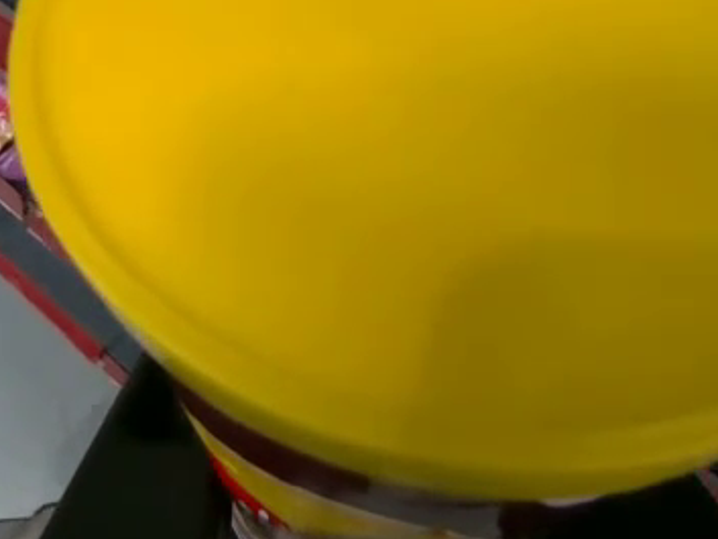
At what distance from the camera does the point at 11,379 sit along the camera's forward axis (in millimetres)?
1213

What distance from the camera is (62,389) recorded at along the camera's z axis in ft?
3.919

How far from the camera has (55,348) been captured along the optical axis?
122.8cm

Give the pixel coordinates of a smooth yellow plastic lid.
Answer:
(468, 186)

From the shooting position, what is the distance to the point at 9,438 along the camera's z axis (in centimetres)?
116.7

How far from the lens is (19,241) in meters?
1.252
